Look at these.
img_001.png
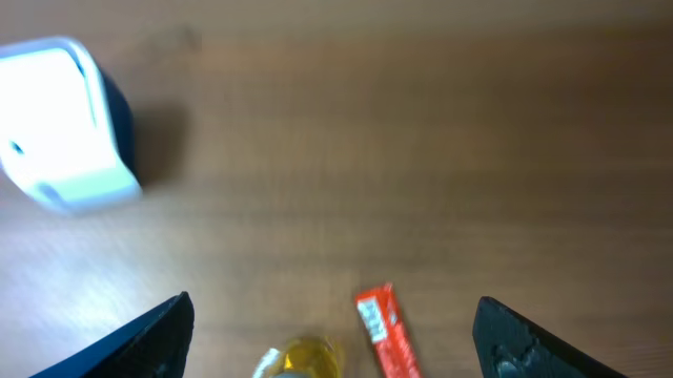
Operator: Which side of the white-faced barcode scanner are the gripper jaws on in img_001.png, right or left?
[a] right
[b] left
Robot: [a] right
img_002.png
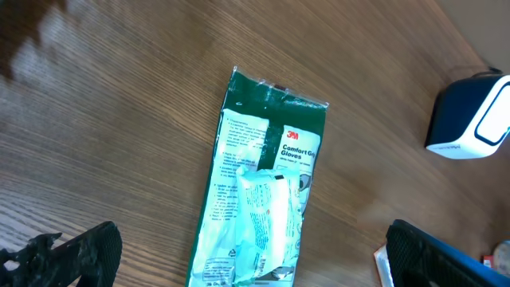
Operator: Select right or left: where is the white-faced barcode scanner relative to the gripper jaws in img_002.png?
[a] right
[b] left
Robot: [a] right
